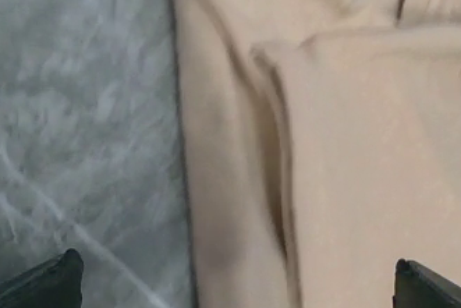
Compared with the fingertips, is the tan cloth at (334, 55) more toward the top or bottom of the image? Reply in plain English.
The tan cloth at (334, 55) is closer to the top edge than the fingertips.
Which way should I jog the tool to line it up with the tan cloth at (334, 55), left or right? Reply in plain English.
Right, judging by the image.
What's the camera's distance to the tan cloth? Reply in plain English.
It's 9.5 inches away.
